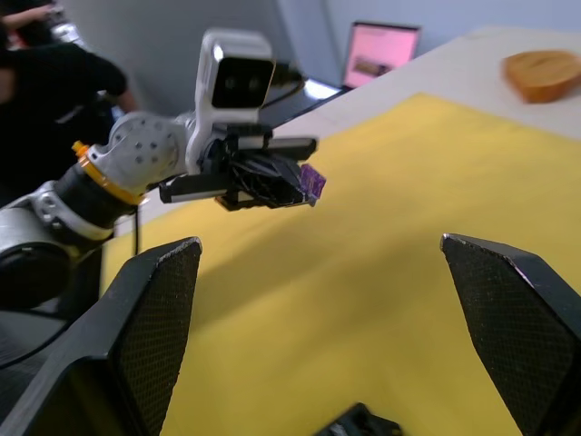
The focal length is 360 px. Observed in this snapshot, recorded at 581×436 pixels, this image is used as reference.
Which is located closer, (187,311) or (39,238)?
(187,311)

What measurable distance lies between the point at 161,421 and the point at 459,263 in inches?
3.19

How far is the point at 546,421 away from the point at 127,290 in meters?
0.081

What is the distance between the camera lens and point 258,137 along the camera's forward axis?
0.242 metres

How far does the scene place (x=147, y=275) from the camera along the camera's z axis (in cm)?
7.0

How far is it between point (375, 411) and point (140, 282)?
21.4cm

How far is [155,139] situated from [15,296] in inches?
6.71

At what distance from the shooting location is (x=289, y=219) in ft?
1.352

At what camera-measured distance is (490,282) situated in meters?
0.080

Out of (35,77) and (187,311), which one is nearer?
(187,311)

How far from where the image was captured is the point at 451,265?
100 millimetres

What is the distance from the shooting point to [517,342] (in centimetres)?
7.1

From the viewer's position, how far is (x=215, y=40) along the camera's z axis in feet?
0.720

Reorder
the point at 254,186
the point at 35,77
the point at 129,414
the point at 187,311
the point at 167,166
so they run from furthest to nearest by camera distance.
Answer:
the point at 35,77 → the point at 167,166 → the point at 254,186 → the point at 187,311 → the point at 129,414

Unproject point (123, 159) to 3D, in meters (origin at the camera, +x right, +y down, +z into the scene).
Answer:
(-0.136, -0.045, 0.289)

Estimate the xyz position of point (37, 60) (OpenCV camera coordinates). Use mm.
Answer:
(-647, -396, 900)

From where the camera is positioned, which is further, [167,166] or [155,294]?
[167,166]

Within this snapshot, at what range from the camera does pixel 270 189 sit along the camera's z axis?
213mm

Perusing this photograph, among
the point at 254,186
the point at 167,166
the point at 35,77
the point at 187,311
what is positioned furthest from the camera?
the point at 35,77

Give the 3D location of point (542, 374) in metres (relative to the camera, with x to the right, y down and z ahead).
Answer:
(0.046, 0.029, 0.064)

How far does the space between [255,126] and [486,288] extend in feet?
0.636

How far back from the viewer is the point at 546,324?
0.062 m
